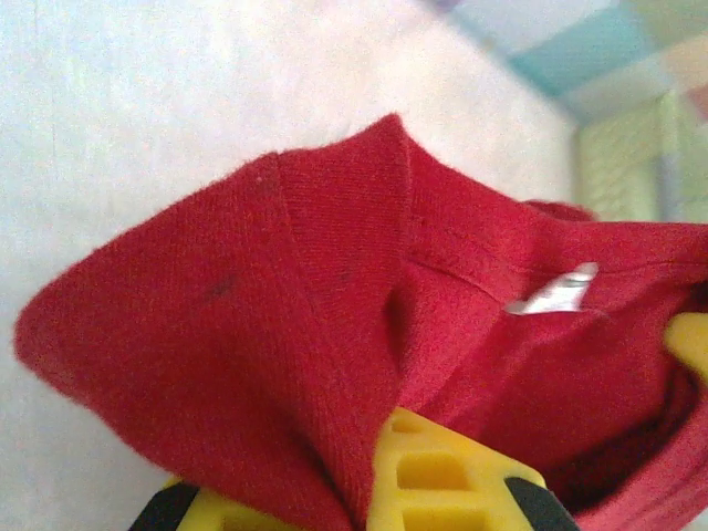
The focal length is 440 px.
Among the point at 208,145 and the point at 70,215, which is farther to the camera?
the point at 208,145

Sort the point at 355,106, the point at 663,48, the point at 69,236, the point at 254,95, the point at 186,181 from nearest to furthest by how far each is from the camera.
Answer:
the point at 69,236, the point at 186,181, the point at 254,95, the point at 355,106, the point at 663,48

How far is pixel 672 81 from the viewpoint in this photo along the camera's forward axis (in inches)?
16.38

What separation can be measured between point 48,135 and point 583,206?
1.395ft

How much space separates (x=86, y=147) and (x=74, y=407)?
93 mm

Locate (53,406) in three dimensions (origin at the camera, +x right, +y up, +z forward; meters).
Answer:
(-0.098, -0.047, 0.144)

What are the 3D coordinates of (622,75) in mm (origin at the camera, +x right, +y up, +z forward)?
(263, 183, 411)

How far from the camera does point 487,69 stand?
34.7 centimetres

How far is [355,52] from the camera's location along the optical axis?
253 mm

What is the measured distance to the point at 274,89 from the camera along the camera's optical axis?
21.4 centimetres

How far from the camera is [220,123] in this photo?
0.194 metres

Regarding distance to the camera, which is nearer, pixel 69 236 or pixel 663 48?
pixel 69 236

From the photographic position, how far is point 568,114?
1.448ft

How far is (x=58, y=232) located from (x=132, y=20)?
3.60 inches

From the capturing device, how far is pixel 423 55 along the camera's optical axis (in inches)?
11.57

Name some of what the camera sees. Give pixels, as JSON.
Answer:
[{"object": "white label", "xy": [553, 293]}]

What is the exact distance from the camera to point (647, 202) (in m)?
0.367

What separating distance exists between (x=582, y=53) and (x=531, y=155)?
103 mm
